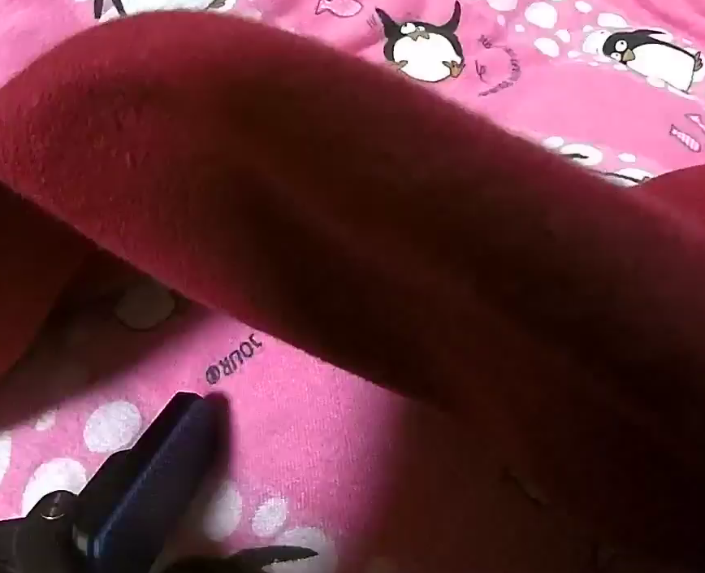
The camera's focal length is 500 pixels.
Question: The surface at x=678, y=79 or the surface at x=393, y=509, farther from camera?
Answer: The surface at x=678, y=79

Question: distance from camera to the surface at x=58, y=365?
Answer: 11.3 centimetres

Question: In this picture, how far from the camera is the surface at x=179, y=569?
Answer: 8.3 centimetres

Question: Say the depth of the surface at x=105, y=357.
Answer: 11.5 centimetres

Question: The surface at x=514, y=105: more than 10 centimetres from the lens or not? (Y/N)
Answer: Y

Question: Say the depth of the surface at x=167, y=483.
Answer: 8.3 centimetres

